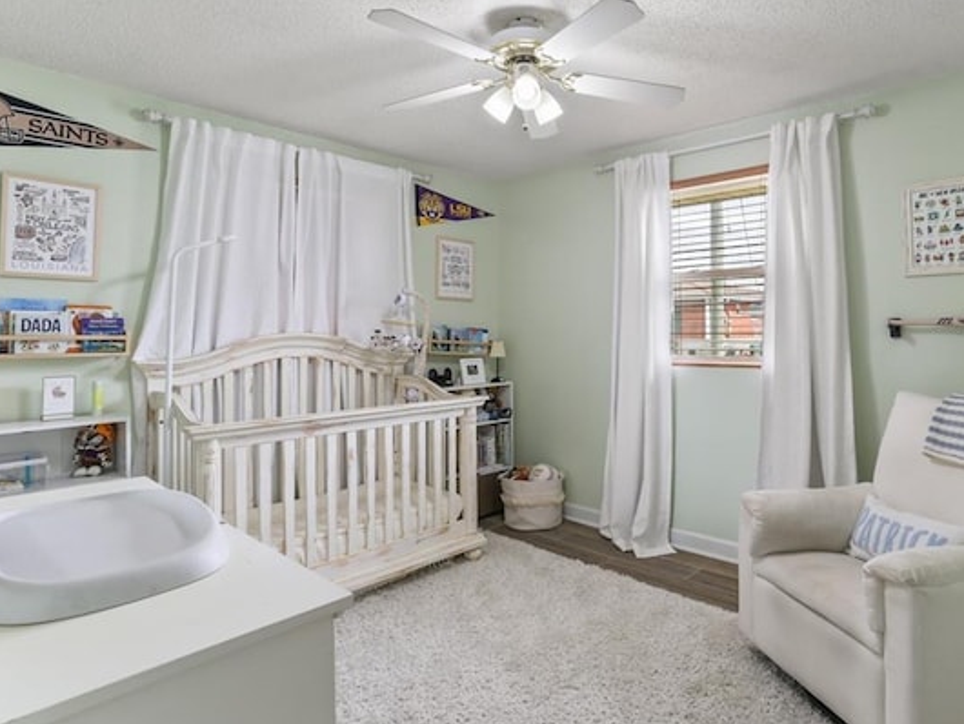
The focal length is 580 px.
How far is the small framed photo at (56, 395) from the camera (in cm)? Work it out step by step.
Endpoints: (58, 376), (58, 419)
Actual size ≈ 17.5 cm
Apparent size = 419 - 376 = 43 px
Depth = focal length × actual size / apparent size = 580 × 17.5 / 43 = 236.0 cm
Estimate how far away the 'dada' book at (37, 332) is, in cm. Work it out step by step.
Endpoints: (9, 332), (73, 332)
Actual size ≈ 25.3 cm
Apparent size = 73 - 9 = 64 px
Depth = focal length × actual size / apparent size = 580 × 25.3 / 64 = 229.3 cm
